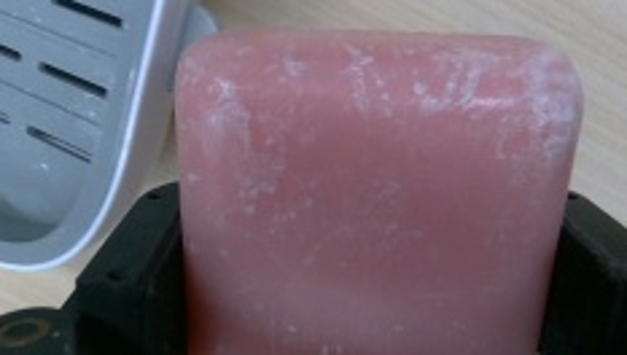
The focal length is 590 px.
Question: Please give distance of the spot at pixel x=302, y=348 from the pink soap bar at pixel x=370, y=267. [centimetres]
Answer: 1.5

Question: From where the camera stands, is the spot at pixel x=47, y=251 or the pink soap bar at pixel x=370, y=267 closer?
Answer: pink soap bar at pixel x=370, y=267

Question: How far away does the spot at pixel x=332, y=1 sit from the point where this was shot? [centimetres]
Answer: 16.6

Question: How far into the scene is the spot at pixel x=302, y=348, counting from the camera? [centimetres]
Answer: 8.0

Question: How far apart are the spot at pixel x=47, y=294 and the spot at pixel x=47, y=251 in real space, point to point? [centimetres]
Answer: 6.9

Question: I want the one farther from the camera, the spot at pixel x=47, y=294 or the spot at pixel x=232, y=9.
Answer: spot at pixel x=47, y=294

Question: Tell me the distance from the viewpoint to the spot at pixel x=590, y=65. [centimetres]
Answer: 16.5

